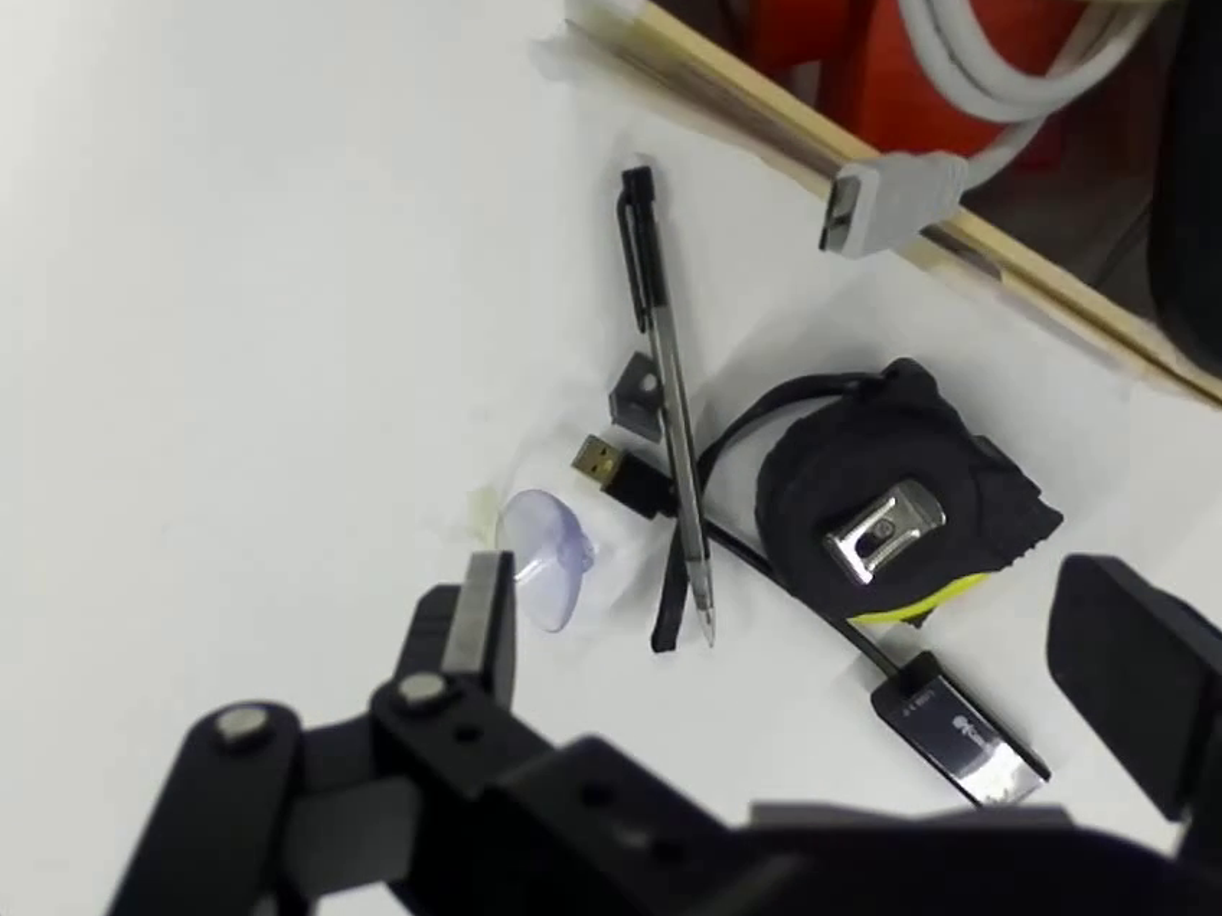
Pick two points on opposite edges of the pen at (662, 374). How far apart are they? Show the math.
True size ≈ 13.8 cm
Endpoints: (630, 168), (699, 614)
Apparent size = √((699 - 630)² + (614 - 168)²) = 451 px
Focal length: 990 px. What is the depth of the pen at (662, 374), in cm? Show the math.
Depth = focal length · true size / apparent size = 990 · 13.8 / 451 = 30.3 cm
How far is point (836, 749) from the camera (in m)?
0.350
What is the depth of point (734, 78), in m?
0.184
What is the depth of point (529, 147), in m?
0.281
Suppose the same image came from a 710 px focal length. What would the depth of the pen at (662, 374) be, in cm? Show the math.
Depth = focal length · true size / apparent size = 710 · 13.8 / 451 = 21.7 cm
